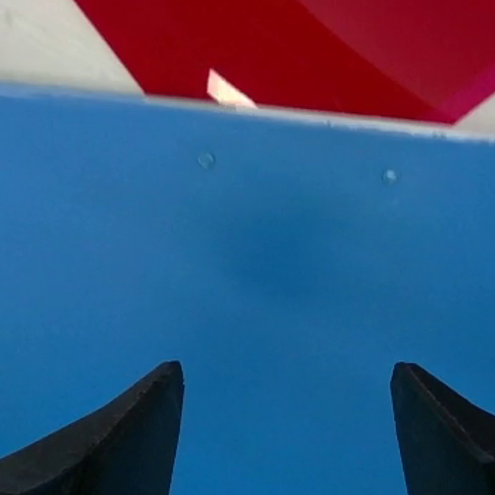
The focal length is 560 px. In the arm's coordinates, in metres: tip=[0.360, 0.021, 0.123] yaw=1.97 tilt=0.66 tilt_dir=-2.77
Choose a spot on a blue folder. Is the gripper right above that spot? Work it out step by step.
Blue folder: at (291, 256)
Where the gripper would land: (282, 292)
Error right in the picture ~ 0.004 m
Error up in the picture ~ 0.018 m
Picture right, in the arm's axes = (cos(yaw), sin(yaw)) = (cos(1.97), sin(1.97)) = (-0.389, 0.921)
Picture up, in the arm's axes = (-sin(yaw), cos(yaw)) = (-0.921, -0.389)
Move = error right * picture right + error up * picture up = 0.004 * (-0.389, 0.921) + 0.018 * (-0.921, -0.389) = (-0.018, -0.003) m
New position = tip + move = (0.360, 0.021) + (-0.018, -0.003) = (0.342, 0.018) m
Length of the move = sqrt((-0.018)**2 + (-0.003)**2) = 0.018 m
Lined up (within 0.02 m)? 0.018 < 0.02, so yes
